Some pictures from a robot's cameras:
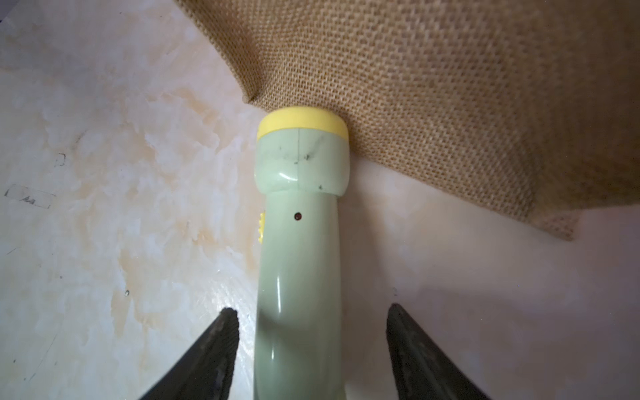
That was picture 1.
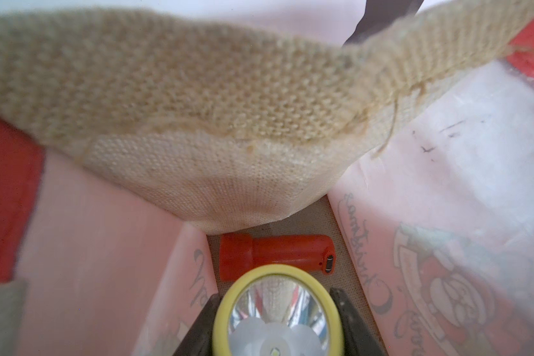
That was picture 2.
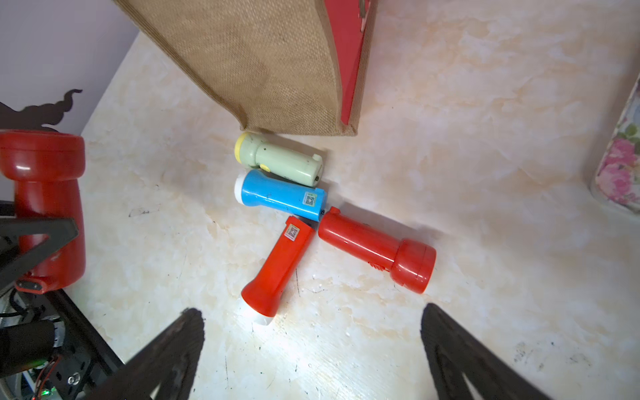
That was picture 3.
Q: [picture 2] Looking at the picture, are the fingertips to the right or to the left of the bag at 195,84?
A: Right
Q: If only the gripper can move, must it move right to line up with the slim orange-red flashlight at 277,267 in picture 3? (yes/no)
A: No
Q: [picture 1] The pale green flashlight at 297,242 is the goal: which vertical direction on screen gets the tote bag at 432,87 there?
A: Down
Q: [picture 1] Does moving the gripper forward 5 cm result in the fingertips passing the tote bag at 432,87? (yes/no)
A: Yes
